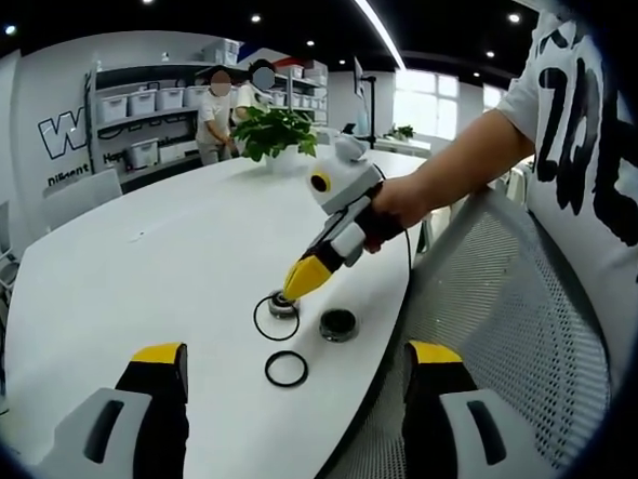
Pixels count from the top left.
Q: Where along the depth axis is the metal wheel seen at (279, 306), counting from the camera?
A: ~27.7 centimeters
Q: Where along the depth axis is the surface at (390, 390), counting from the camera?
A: ~20.0 centimeters
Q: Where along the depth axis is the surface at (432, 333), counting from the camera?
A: ~24.4 centimeters
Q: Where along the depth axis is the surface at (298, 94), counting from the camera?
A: ~361.0 centimeters
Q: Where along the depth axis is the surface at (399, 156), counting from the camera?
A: ~161.4 centimeters
